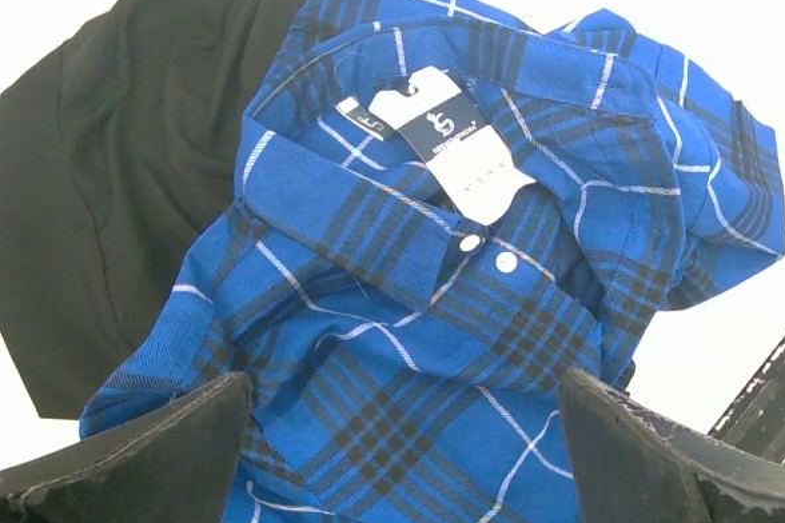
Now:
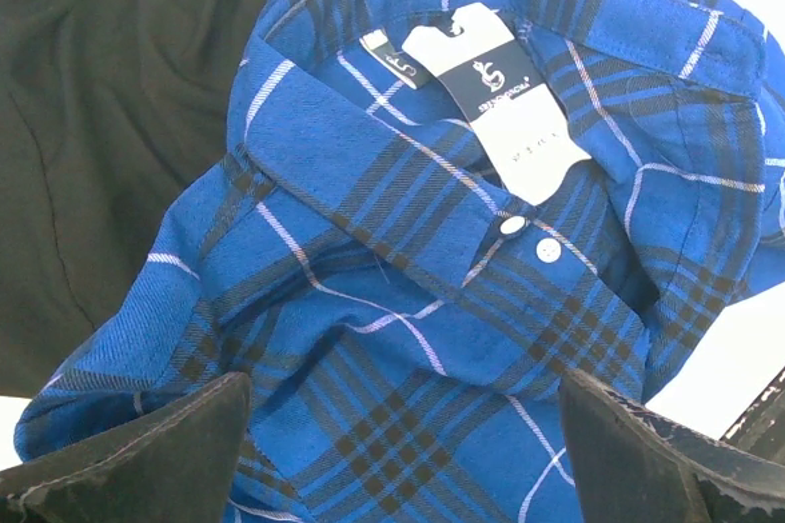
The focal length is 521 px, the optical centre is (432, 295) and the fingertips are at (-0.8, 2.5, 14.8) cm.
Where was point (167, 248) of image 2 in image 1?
[187, 281]
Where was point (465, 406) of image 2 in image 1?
[444, 399]
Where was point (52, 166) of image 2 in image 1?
[103, 229]
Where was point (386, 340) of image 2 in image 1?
[365, 344]
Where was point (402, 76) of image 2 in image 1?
[372, 132]
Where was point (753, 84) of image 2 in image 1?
[649, 107]
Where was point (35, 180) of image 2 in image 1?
[90, 242]
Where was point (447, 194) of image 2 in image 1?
[407, 222]
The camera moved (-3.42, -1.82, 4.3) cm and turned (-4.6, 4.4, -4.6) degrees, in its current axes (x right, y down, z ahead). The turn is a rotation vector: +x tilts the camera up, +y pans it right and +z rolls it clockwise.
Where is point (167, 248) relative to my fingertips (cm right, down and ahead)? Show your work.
Match in image 1: (187, 281)
Lens distortion: small
With the camera's turn undone = (187, 281) rotated by (4.6, -4.4, 4.6) degrees = (138, 215)
Shift in y = 215 − 248 = -33 px
Pixels from centre = 215 − 295 = -80 px
Depth = (focal length × move down − pixels from centre × move ahead) ÷ shift = (521 × (-1.82) − (-80) × 4.3) ÷ (-33) = (-948.22 − (-344)) ÷ (-33) = -604.22 ÷ (-33) = 18.3 cm
Right of the camera = (x − centre x) × depth ÷ focal length = (167 − 432) × 18.3 ÷ 521 = -9.3 cm
Down from the camera = (y − centre y) × depth ÷ focal length = (248 − 295) × 18.3 ÷ 521 = -1.7 cm
From the fingertips = (right, down, depth) − fingertips = (-9.3, -1.7, 18.3) − (-0.8, 2.5, 14.8) = (-8.5, -4.2, 3.5) cm
Between the fingers? no
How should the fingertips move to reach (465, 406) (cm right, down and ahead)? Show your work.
Match in image 1: (444, 399)
Lens distortion: small
With the camera's turn undone = (444, 399) rotated by (4.6, -4.4, 4.6) degrees = (397, 355)
Shift in x = 397 − 465 = -68 px
Pixels from centre = 397 − 432 = -35 px
Depth = (focal length × move right − pixels from centre × move ahead) ÷ shift = (521 × (-3.42) − (-35) × 4.3) ÷ (-68) = (-1781.82 − (-150.5)) ÷ (-68) = -1631.32 ÷ (-68) = 24.0 cm
Right of the camera = (x − centre x) × depth ÷ focal length = (465 − 432) × 24.0 ÷ 521 = 1.5 cm
Down from the camera = (y − centre y) × depth ÷ focal length = (406 − 295) × 24.0 ÷ 521 = 5.1 cm
From the fingertips = (right, down, depth) − fingertips = (1.5, 5.1, 24.0) − (-0.8, 2.5, 14.8) = (2.3, 2.6, 9.2) cm
Between the fingers? no
